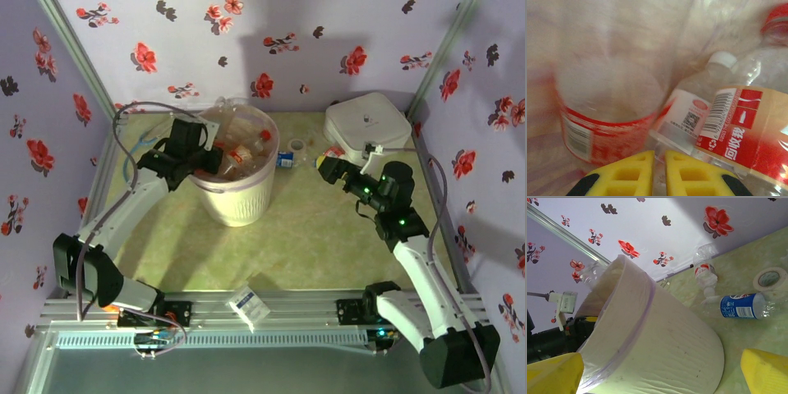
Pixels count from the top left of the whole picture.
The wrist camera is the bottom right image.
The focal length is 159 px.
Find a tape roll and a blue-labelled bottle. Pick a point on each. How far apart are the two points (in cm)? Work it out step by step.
Tape roll: at (771, 277), depth ≈ 34.9 cm
Blue-labelled bottle: at (743, 306), depth ≈ 33.7 cm
Offset in the image plane ≈ 9.3 cm
Depth offset = 34.9 − 33.7 = 1.2 cm
Distance = √(offset in the image plane² + depth offset²) = √(9.3² + 1.2²) = 9.4 cm
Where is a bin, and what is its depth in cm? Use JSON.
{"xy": [661, 349], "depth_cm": 25.4}
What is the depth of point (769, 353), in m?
0.082
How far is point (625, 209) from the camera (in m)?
0.589
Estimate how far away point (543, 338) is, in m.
0.301
